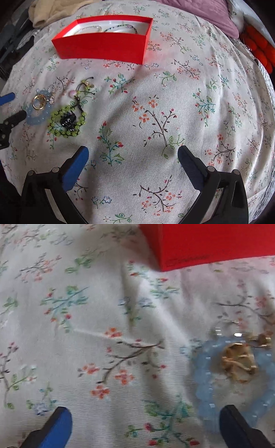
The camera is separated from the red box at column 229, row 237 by 7 in.
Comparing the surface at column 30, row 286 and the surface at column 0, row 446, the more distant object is the surface at column 30, row 286.
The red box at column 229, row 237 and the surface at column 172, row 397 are 6 in apart.
